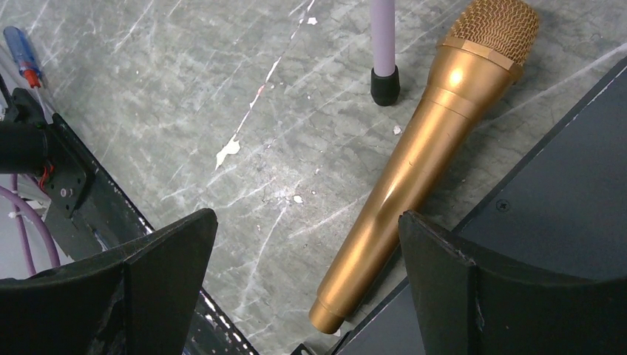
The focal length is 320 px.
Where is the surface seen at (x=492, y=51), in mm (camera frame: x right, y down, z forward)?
(87, -63, 160)

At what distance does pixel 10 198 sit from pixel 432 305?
0.512 metres

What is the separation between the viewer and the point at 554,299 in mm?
51

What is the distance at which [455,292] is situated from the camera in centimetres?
8.9

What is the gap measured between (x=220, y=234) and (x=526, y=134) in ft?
0.833

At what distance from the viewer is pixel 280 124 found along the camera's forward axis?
10.55 inches

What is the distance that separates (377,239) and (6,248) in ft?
1.850

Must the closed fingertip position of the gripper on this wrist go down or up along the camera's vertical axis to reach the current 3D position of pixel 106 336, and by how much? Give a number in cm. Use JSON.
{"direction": "down", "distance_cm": 1.8}

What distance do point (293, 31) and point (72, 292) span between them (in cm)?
24.5

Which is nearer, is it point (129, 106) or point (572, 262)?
point (572, 262)

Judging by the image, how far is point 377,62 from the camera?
0.647 feet

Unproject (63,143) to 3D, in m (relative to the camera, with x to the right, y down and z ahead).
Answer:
(-0.311, -0.039, 0.386)

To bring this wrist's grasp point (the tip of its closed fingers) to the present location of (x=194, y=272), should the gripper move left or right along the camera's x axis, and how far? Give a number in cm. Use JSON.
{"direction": "left", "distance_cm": 4.3}

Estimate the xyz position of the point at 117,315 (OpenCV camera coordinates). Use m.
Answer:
(-0.050, 0.034, 0.078)

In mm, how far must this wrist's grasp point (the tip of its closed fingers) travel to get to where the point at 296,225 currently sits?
117

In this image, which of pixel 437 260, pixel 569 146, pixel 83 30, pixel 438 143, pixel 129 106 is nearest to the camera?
pixel 437 260

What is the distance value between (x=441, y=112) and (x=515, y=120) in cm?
5.6

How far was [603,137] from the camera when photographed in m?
0.144

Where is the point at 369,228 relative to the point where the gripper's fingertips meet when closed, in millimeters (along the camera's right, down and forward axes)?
(38, 15, 57)

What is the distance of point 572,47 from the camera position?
0.605 ft

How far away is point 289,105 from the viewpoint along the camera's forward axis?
264 millimetres

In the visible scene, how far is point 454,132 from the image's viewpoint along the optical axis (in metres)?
0.181

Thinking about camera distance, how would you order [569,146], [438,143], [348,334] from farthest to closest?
[348,334] > [438,143] > [569,146]

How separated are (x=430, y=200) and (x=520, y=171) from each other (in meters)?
0.068

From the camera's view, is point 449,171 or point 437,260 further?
point 449,171

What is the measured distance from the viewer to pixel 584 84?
182 mm
